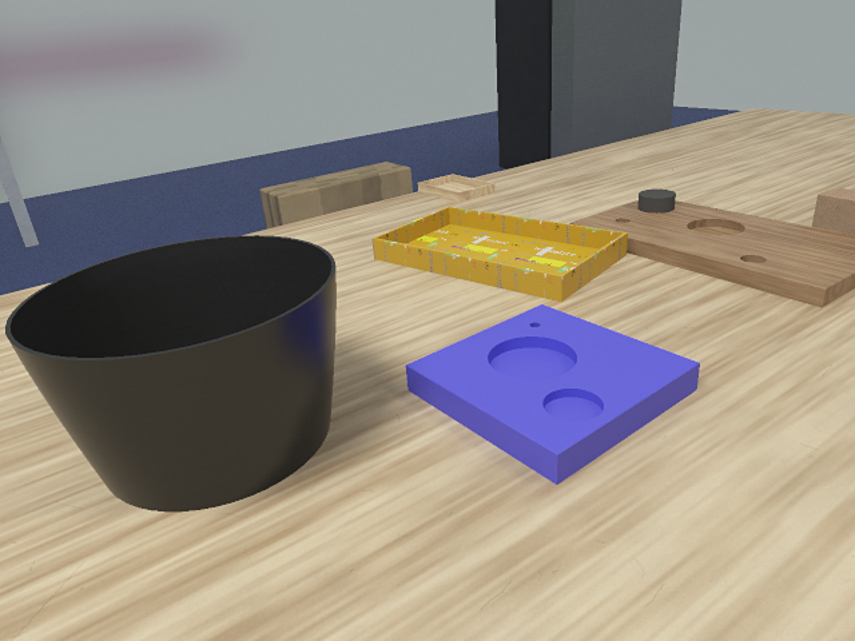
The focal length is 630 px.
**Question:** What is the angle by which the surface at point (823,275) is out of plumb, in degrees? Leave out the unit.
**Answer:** 90

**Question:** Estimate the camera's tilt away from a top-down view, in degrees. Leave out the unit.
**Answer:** 64

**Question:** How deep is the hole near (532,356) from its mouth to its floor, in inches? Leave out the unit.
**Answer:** 0.3

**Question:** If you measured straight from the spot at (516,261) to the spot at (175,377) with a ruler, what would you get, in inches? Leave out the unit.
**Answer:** 12.1

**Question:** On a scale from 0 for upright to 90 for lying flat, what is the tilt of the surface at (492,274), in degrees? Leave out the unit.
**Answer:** 0

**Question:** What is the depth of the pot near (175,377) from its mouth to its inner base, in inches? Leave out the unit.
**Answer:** 2.8

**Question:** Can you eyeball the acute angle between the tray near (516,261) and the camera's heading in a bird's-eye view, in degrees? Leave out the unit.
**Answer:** 48

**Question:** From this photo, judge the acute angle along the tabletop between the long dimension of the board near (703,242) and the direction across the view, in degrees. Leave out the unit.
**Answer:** 54

